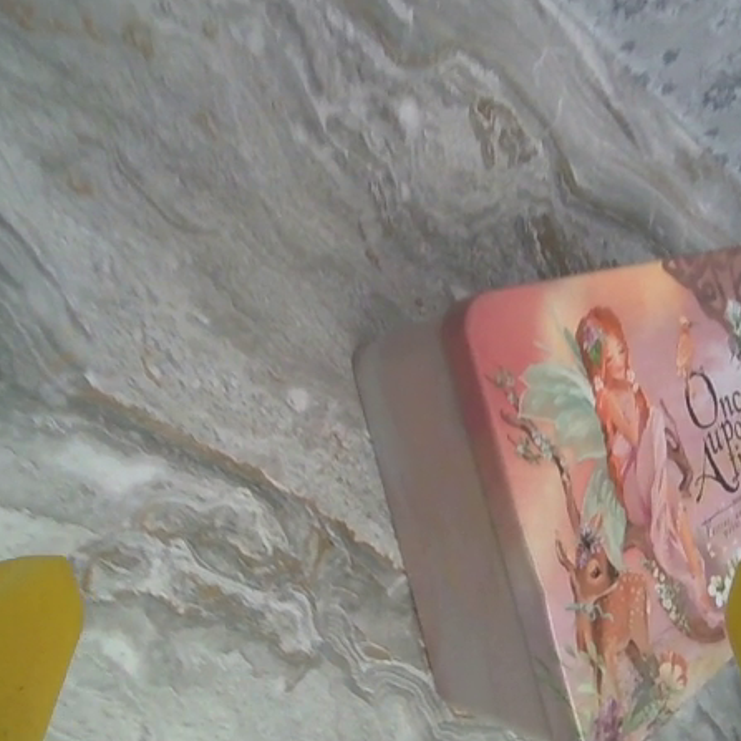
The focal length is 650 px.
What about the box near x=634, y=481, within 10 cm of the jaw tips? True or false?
False
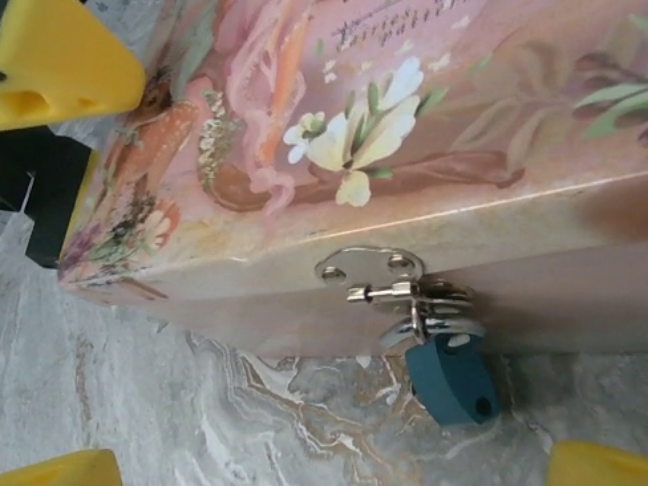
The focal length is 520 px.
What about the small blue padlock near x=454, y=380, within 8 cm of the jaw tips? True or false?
True
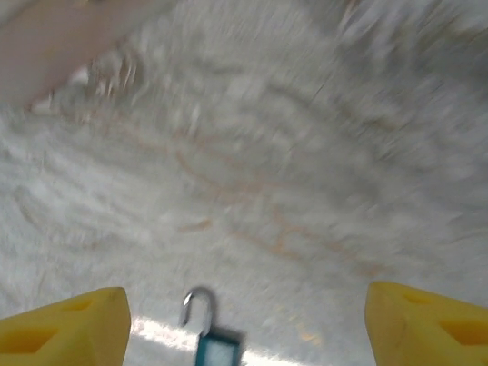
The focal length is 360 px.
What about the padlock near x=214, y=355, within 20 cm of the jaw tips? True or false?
True
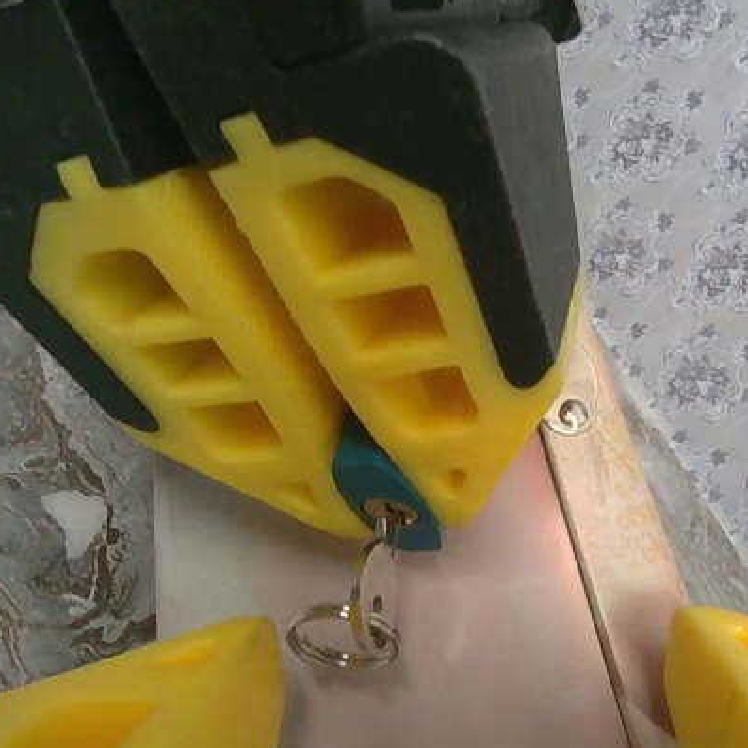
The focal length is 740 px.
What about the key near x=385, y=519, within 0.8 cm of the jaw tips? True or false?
False
